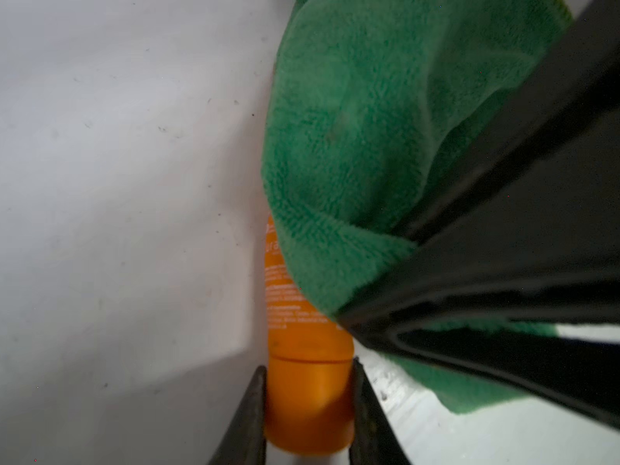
the spot at pixel (411, 432) distance to camera - 4.0 in
the tube at (307, 341) depth (from camera) - 3.3 in
direct distance the tube at (307, 341)–the cloth at (356, 141) - 2.5 in
depth of the cloth at (356, 141) - 3.5 in
